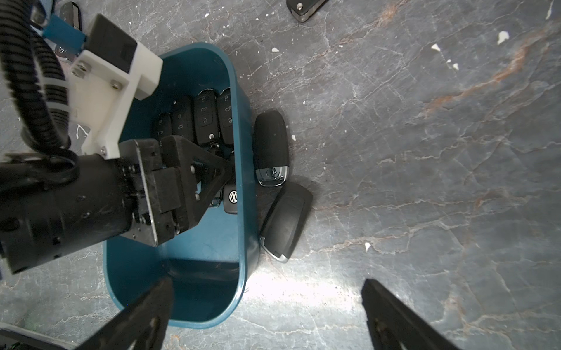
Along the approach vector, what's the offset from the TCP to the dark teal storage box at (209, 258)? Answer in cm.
For the fingertips to be even with the dark teal storage box at (209, 258), the arm must advance 11 cm.

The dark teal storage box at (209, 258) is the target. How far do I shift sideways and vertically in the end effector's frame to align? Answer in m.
Aligning the claw with the dark teal storage box at (209, 258) in the gripper's own frame takes 0.07 m to the left and 0.10 m down.

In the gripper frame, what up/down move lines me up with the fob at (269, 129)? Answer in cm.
The up/down offset of the fob at (269, 129) from the tool axis, in gripper coordinates, is 3 cm up.

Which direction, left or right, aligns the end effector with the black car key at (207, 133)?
The black car key at (207, 133) lies to the gripper's left.

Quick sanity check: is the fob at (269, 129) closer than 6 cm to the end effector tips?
No

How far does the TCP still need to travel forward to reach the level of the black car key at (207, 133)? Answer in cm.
Measured along the approach axis, the fingertips are short of the black car key at (207, 133) by 17 cm.

